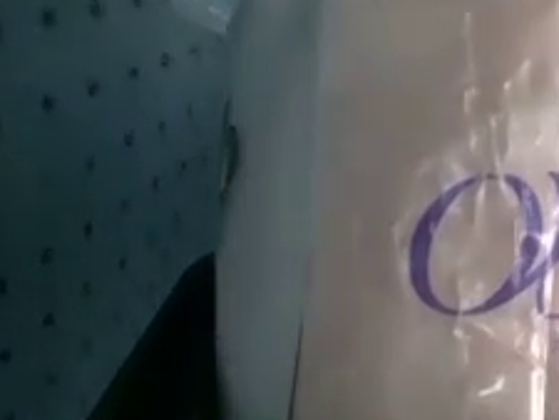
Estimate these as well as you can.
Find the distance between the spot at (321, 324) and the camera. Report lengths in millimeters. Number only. 86
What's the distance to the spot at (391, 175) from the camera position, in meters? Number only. 0.086
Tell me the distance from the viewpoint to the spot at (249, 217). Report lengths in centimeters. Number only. 9.6
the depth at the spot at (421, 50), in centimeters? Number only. 8.7
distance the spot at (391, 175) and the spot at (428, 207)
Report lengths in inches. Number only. 0.2
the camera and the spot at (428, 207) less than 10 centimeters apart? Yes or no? Yes
